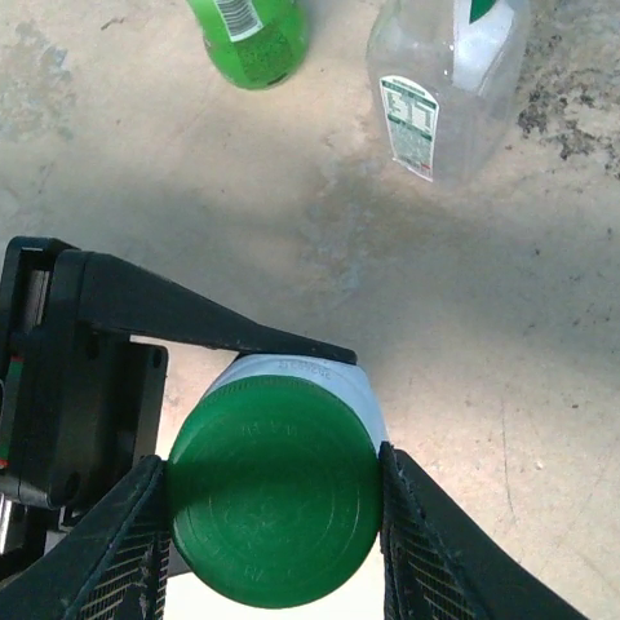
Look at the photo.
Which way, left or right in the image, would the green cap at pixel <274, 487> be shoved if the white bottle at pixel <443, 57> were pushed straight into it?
Left.
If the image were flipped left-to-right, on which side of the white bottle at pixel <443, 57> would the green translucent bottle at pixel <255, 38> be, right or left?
Right.
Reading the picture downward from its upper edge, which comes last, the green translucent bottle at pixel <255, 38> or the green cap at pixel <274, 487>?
The green cap.
